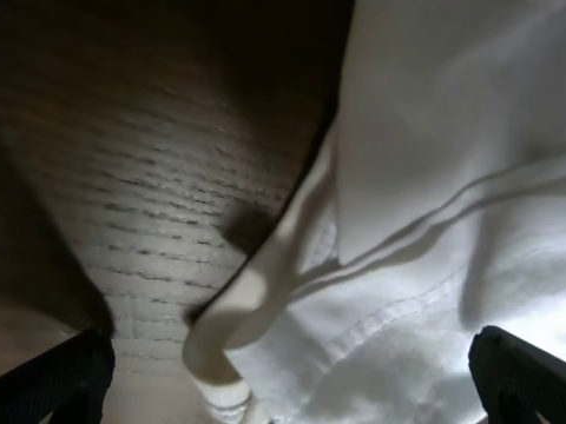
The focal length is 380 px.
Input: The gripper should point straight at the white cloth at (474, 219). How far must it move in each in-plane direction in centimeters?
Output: right 4.4 and up 3.1
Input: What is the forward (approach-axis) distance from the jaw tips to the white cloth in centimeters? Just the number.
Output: 0.9
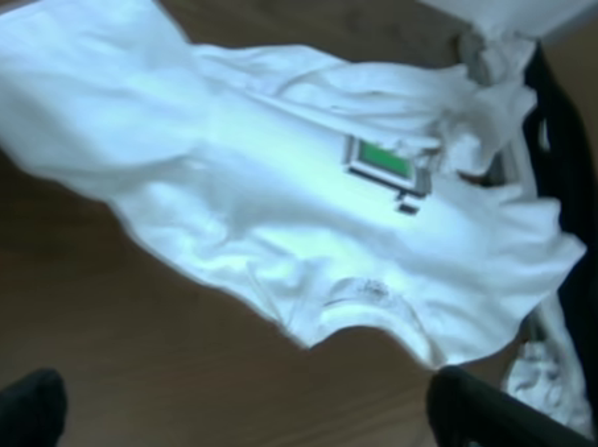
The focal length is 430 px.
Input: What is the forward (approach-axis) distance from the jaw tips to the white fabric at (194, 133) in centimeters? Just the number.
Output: 26.8
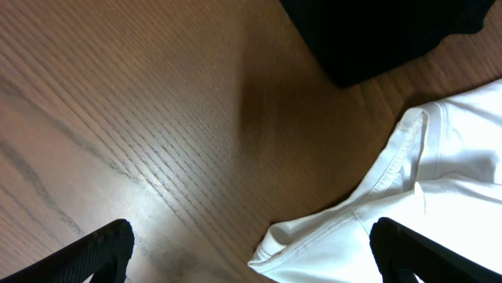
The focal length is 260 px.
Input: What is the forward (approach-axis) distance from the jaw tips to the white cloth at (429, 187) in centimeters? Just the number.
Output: 10.7
